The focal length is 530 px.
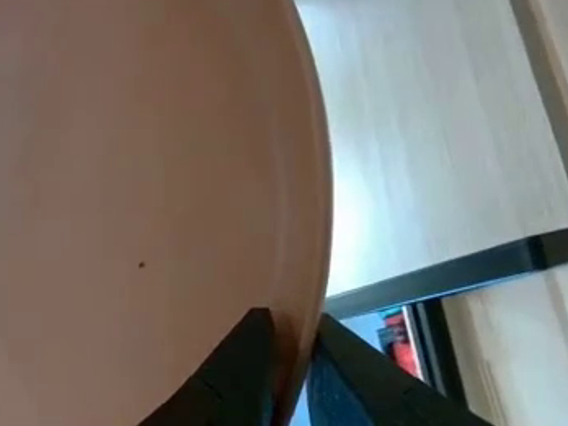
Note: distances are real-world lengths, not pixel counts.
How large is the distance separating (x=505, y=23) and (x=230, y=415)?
0.630 feet

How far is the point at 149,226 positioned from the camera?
11.8 cm

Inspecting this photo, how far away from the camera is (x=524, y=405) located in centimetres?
36.2

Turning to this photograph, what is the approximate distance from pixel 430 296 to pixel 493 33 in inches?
4.03

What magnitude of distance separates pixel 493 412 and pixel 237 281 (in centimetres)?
34.0

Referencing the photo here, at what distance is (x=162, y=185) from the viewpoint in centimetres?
11.8

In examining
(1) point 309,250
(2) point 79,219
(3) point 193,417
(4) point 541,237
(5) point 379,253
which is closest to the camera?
(3) point 193,417

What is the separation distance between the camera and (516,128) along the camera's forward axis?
7.89 inches

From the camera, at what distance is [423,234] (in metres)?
0.24

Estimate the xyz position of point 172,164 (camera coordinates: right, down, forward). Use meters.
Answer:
(-0.025, -0.011, 0.117)

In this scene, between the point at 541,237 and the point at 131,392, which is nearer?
the point at 131,392

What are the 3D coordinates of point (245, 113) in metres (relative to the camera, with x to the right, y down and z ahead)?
(-0.008, -0.021, 0.112)

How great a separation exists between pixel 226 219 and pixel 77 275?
0.134 feet

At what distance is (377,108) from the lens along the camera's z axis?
263 mm

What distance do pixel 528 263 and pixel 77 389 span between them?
0.13 m

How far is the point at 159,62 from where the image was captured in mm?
118

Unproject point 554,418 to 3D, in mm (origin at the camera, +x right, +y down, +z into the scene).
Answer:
(174, 133, 344)

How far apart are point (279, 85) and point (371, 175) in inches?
6.59

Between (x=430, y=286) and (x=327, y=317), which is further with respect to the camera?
(x=430, y=286)

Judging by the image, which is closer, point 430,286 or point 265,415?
point 265,415

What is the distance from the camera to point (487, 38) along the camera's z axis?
21.1 cm

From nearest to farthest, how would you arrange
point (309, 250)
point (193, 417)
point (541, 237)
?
point (193, 417)
point (309, 250)
point (541, 237)

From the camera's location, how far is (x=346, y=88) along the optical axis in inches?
11.15
